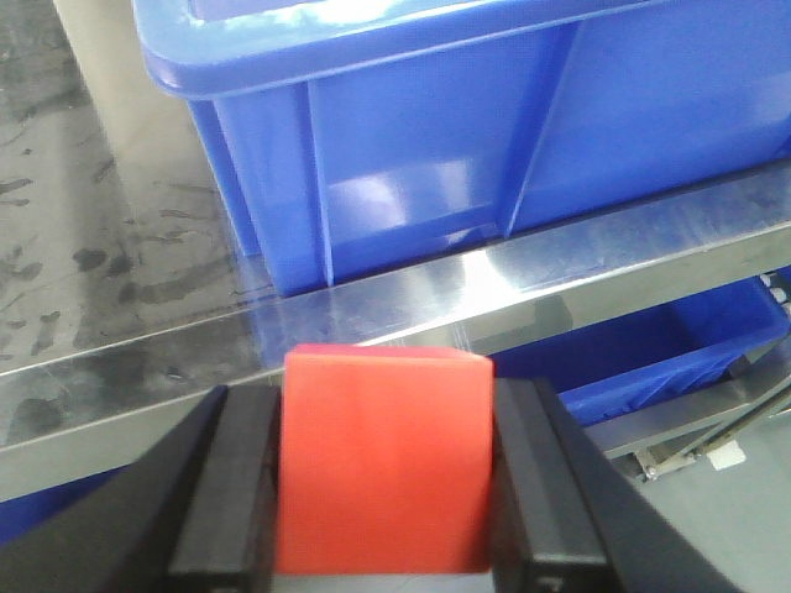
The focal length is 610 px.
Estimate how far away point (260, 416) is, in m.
0.101
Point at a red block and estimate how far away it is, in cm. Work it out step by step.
Location: (386, 441)
Endpoints: (281, 458), (491, 464)
Span in pixels = √((491 - 281)² + (464 - 458)²) = 210 px
Actual span ≈ 3.3 cm
Depth = focal length · actual span / span in pixels = 610 · 3.3 / 210 = 9.6 cm
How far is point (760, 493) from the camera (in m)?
1.140
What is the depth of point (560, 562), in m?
0.071
